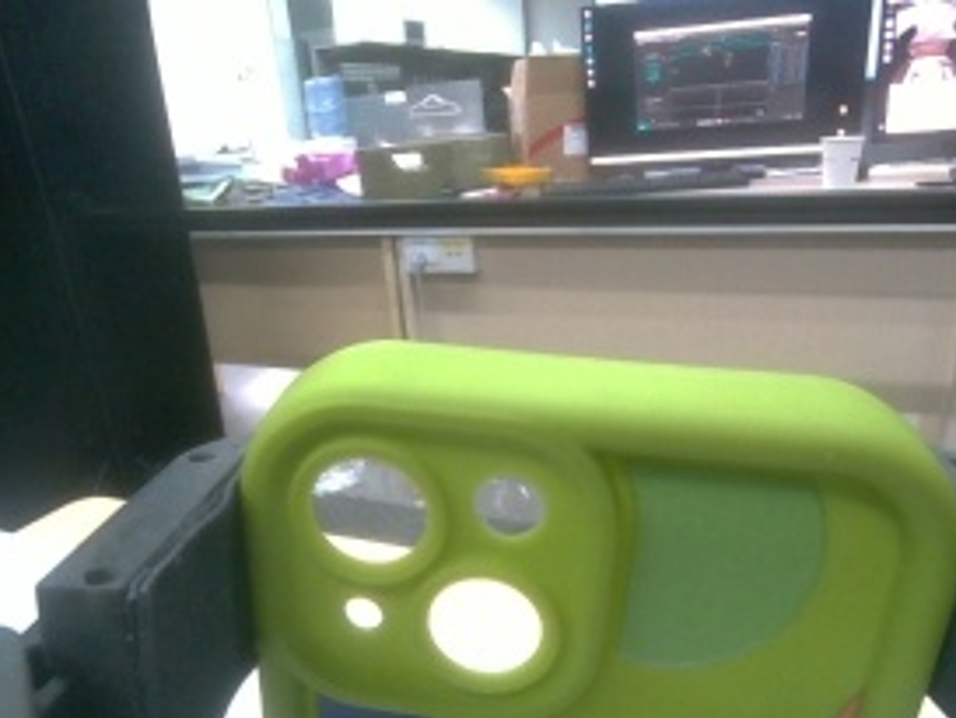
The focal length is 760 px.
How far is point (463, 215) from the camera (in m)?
1.26
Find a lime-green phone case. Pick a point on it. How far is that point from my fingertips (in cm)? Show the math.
Where the fingertips would meet: at (557, 465), depth ≈ 11.2 cm
Lime-green phone case: at (607, 562), depth ≈ 7.5 cm
Ahead = object depth − fingertip depth = 7.5 − 11.2 = -3.7 cm
Right of the fingertips ≈ 0.2 cm
Down from the fingertips ≈ 0.7 cm
Distance = √(ahead² + right² + down²) = √((-3.7)² + 0.2² + 0.7²) = 3.8 cm
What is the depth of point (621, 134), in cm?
180.0
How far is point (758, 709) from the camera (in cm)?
8.0
